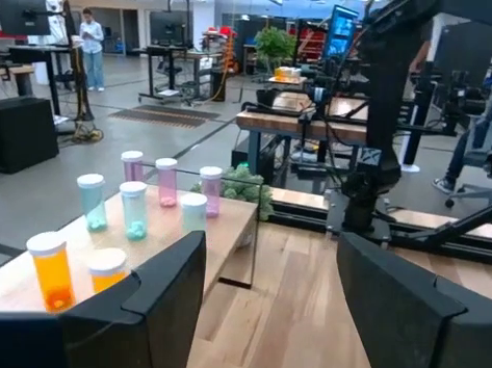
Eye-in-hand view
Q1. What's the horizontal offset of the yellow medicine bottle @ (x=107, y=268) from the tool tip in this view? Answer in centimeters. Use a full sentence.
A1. The TCP must translate sideways to align with the yellow medicine bottle @ (x=107, y=268), by 11.0cm to the left.

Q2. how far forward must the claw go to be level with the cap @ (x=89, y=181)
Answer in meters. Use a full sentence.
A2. Only counting the approach direction, the cap @ (x=89, y=181) is forward of the fingertip plane by 0.256m.

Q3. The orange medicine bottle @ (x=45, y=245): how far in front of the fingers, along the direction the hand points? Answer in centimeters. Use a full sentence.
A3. Counting only the direction the gripper points, the orange medicine bottle @ (x=45, y=245) is ahead of the jaw tips by 12.8cm.

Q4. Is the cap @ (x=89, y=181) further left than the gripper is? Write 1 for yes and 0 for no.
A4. 1

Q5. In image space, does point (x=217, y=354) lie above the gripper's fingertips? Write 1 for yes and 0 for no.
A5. 0.

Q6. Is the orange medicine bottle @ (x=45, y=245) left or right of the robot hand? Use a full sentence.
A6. In the photo, the orange medicine bottle @ (x=45, y=245) is found to the left of the gripper.

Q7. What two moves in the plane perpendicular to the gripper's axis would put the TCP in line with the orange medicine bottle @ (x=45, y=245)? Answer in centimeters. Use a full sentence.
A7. To center the orange medicine bottle @ (x=45, y=245) on the tool axis, the gripper moves 16.5cm to the left and 7.2cm down.

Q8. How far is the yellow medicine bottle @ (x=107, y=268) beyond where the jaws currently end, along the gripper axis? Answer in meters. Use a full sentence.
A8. To be level with the yellow medicine bottle @ (x=107, y=268), the gripper must still advance 0.108m.

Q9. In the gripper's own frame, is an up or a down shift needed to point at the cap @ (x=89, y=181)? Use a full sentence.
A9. To aim directly at the cap @ (x=89, y=181), the end effector must shift, in its own frame, down.

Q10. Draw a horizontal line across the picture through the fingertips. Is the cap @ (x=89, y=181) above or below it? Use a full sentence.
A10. The cap @ (x=89, y=181) appears above the fingertips in the picture.

